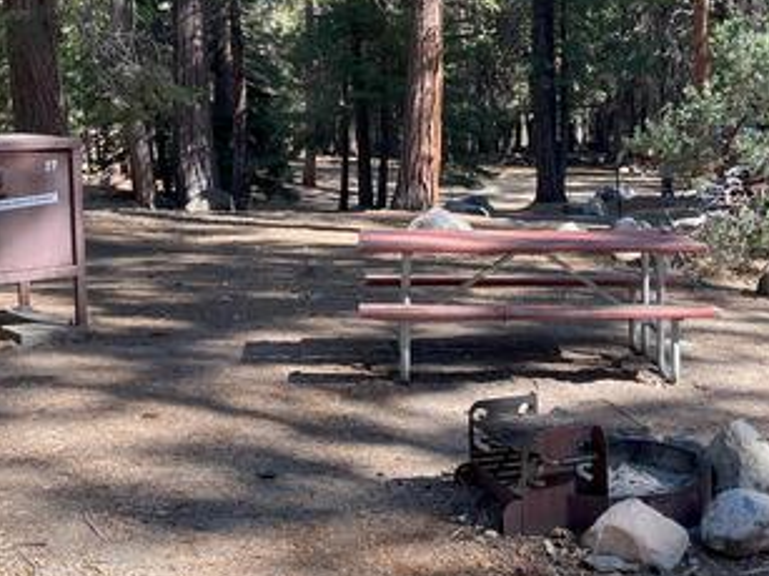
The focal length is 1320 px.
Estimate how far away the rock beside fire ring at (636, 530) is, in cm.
456.6
